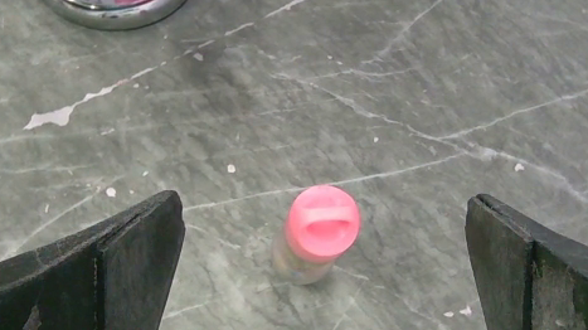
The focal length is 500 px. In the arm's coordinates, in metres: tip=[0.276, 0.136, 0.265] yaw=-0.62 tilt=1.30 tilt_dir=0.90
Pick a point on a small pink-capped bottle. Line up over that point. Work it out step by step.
Small pink-capped bottle: pixel (321, 231)
Spot straight below the gripper: (275, 296)
Error right in the image ≈ 0.016 m
Error up in the image ≈ 0.022 m
Image right, in the arm's axes = (cos(yaw), sin(yaw)) = (cos(-0.62), sin(-0.62)) = (0.814, -0.581)
Image up, in the arm's axes = (-sin(yaw), cos(yaw)) = (0.581, 0.814)
Move = error right × image right + error up × image up = 0.016 × (0.814, -0.581) + 0.022 × (0.581, 0.814) = (0.026, 0.009) m
Target = tip + move = (0.276, 0.136) + (0.026, 0.009) = (0.302, 0.145) m
Distance to move = √(0.026² + 0.009²) = 0.028 m
Lined up before moving (within 0.02 m)? 0.028 ≥ 0.02, so no
